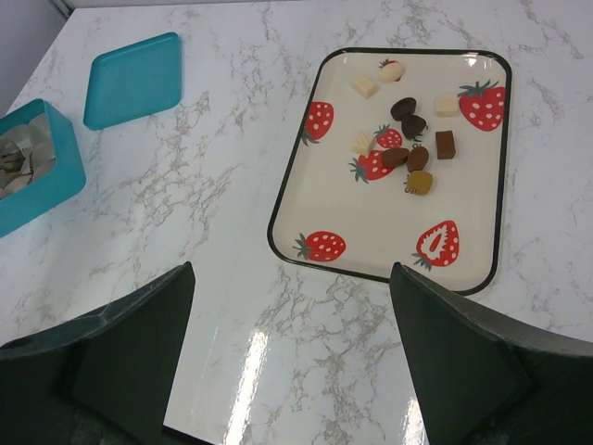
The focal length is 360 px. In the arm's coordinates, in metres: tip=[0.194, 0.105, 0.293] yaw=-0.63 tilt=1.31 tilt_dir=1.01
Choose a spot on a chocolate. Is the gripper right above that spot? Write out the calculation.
Chocolate: at (446, 141)
Spot straight below the gripper: (351, 347)
Offset right in the image ~ 0.138 m
Offset up in the image ~ 0.240 m
Image right, in the arm's axes = (cos(yaw), sin(yaw)) = (cos(-0.63), sin(-0.63)) = (0.808, -0.589)
Image up, in the arm's axes = (-sin(yaw), cos(yaw)) = (0.589, 0.808)
Move = offset right * image right + offset up * image up = 0.138 * (0.808, -0.589) + 0.240 * (0.589, 0.808) = (0.253, 0.113) m
New position = tip + move = (0.194, 0.105) + (0.253, 0.113) = (0.447, 0.218) m
Length of the move = sqrt(0.253**2 + 0.113**2) = 0.277 m
Lined up (within 0.02 m)? 0.277 >= 0.02, so no
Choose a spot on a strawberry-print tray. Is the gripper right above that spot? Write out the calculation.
Strawberry-print tray: at (346, 217)
Spot straight below the gripper: (351, 347)
Offset right in the image ~ 0.006 m
Offset up in the image ~ 0.157 m
Image right, in the arm's axes = (cos(yaw), sin(yaw)) = (cos(-0.63), sin(-0.63)) = (0.808, -0.589)
Image up, in the arm's axes = (-sin(yaw), cos(yaw)) = (0.589, 0.808)
Move = offset right * image right + offset up * image up = 0.006 * (0.808, -0.589) + 0.157 * (0.589, 0.808) = (0.097, 0.123) m
New position = tip + move = (0.194, 0.105) + (0.097, 0.123) = (0.291, 0.228) m
Length of the move = sqrt(0.097**2 + 0.123**2) = 0.157 m
Lined up (within 0.02 m)? 0.157 >= 0.02, so no
